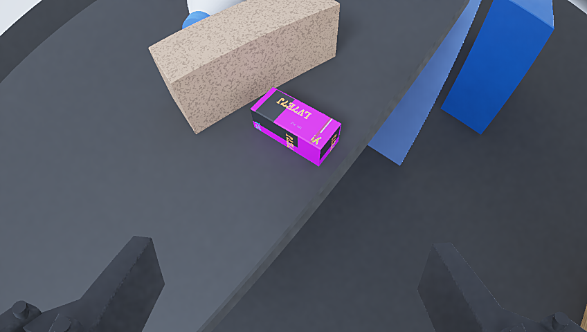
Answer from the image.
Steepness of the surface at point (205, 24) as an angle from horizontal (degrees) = 0 deg
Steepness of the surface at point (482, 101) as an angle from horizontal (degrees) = 90 deg
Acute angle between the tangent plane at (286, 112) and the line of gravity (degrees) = 90 deg
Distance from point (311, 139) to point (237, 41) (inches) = 4 in
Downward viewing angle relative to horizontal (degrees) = 61 deg
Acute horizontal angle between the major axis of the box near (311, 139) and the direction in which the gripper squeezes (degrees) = 35 deg
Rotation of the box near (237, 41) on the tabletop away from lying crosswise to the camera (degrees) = 37 deg
